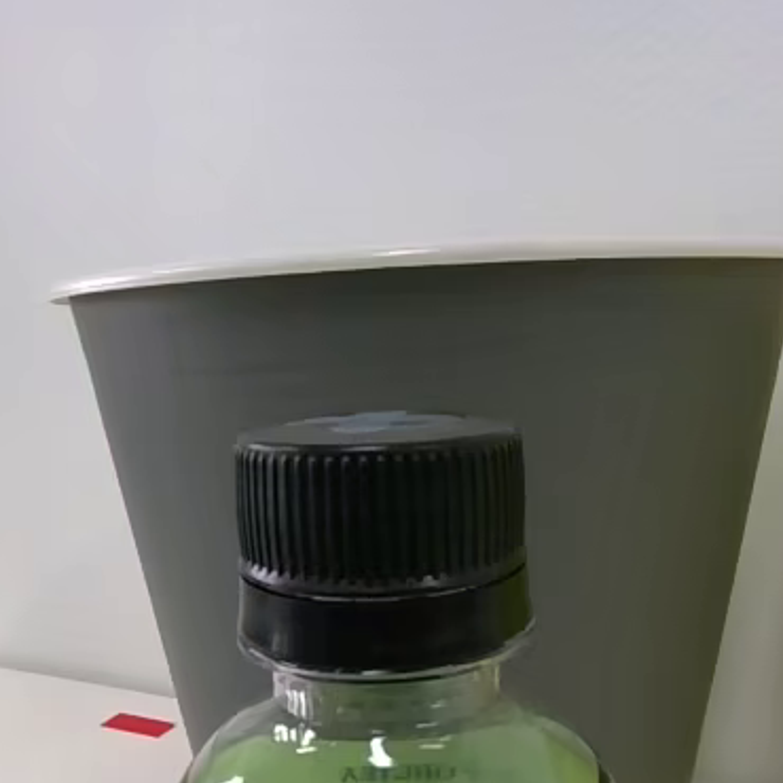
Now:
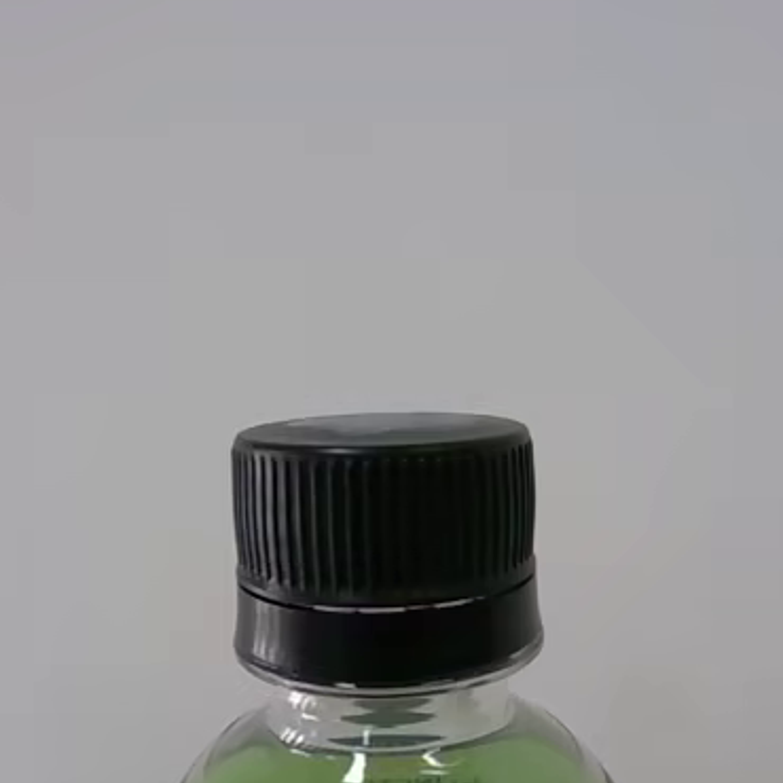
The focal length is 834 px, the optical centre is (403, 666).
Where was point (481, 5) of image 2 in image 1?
out of view
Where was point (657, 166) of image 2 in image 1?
out of view
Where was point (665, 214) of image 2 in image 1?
out of view
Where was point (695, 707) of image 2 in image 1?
out of view
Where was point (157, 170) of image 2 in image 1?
out of view
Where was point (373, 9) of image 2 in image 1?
out of view
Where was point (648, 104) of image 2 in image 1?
out of view
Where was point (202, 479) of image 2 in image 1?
out of view
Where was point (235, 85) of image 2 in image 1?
out of view
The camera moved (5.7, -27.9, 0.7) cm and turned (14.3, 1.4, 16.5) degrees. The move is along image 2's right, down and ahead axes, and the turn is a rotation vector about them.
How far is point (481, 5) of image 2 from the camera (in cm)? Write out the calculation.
Match in image 1: out of view, so can't triangulate
Depth by eye: about 28.0 cm
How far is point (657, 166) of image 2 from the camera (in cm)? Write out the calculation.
Match in image 1: out of view, so can't triangulate
Depth by eye: about 27.9 cm
